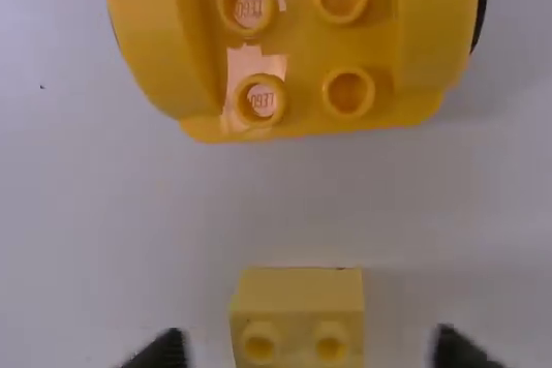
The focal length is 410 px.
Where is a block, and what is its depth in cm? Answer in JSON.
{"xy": [297, 318], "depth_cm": 8.9}
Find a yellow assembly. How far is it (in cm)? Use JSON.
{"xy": [250, 42], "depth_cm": 6.7}
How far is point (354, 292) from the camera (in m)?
0.096
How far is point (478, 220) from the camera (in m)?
0.100
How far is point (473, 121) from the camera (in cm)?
9.1
